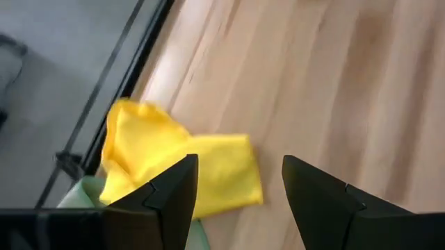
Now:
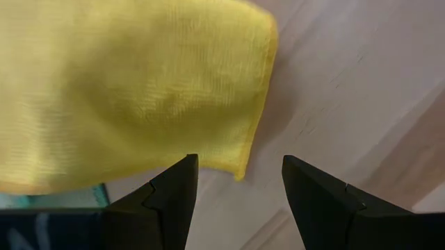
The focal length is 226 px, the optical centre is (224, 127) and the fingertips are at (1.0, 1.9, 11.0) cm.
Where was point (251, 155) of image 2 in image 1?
[263, 190]
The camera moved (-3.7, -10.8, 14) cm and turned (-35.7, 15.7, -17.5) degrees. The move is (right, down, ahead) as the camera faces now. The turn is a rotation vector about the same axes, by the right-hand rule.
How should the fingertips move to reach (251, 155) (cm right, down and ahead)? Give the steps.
In image 1: (263, 190)
Lens distortion: small
With the camera's turn undone = (263, 190) rotated by (35.7, -15.7, 17.5) degrees = (201, 45)
Disparity in y = 45 − 155 = -110 px
Pixels from centre = 45 − 127 = -82 px
Depth = (focal length × move down − pixels from centre × move ahead) / disparity = (226 × (-10.8) − (-82) × 14) / (-110) = (-2440.8 − (-1148)) / (-110) = -1292.8 / (-110) = 11.8 cm
Right of the camera = (x − centre x) × depth / focal length = (251 − 224) × 11.8 / 226 = 1.4 cm
Down from the camera = (y − centre y) × depth / focal length = (155 − 127) × 11.8 / 226 = 1.5 cm
Offset = (right, down, depth) − fingertips = (1.4, 1.5, 11.8) − (1.0, 1.9, 11.0) = (0.4, -0.4, 0.8) cm
Is that point where the fingertips would close? maybe
